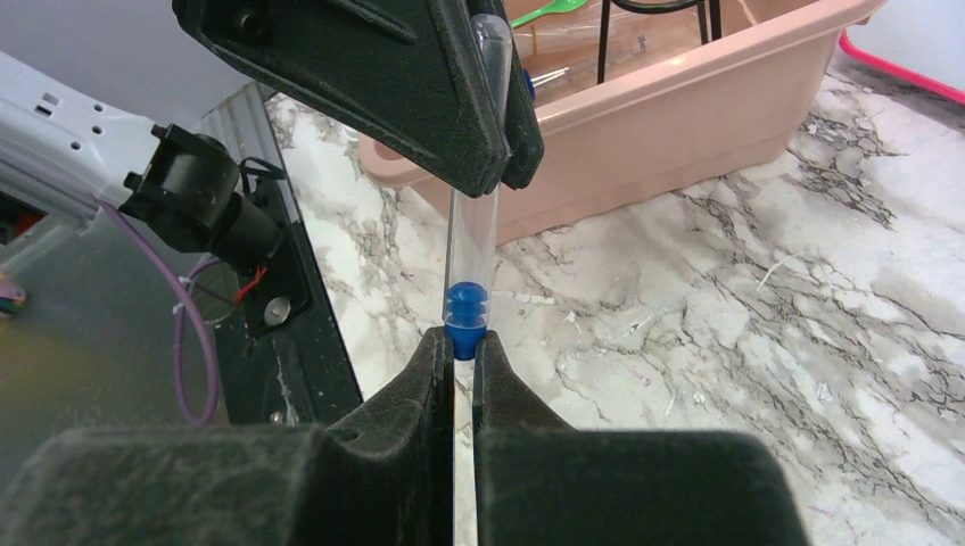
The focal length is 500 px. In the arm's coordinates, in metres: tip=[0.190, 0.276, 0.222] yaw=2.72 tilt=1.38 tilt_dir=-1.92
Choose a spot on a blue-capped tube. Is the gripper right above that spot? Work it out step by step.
Blue-capped tube: at (470, 258)
Going straight down, the gripper lands at: (468, 338)
Offset right in the image: about 0.011 m
Offset up in the image: about 0.010 m
Image right, in the arm's axes = (cos(yaw), sin(yaw)) = (cos(2.72), sin(2.72)) = (-0.912, 0.409)
Image up, in the arm's axes = (-sin(yaw), cos(yaw)) = (-0.409, -0.912)
Move = offset right * image right + offset up * image up = 0.011 * (-0.912, 0.409) + 0.010 * (-0.409, -0.912) = (-0.014, -0.005) m
Target = tip + move = (0.190, 0.276) + (-0.014, -0.005) = (0.176, 0.271) m
Distance to move = sqrt((-0.014)^2 + (-0.005)^2) = 0.015 m
Lined up (within 0.02 m)? 0.015 < 0.02, so yes
